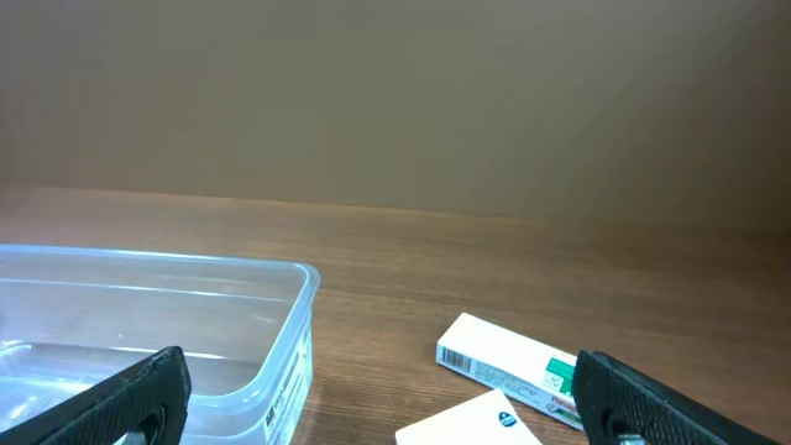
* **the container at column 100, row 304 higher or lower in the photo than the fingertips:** higher
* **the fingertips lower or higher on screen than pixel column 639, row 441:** higher
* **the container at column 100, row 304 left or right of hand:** left
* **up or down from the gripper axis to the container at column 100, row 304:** down
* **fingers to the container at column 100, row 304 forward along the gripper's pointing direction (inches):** 8
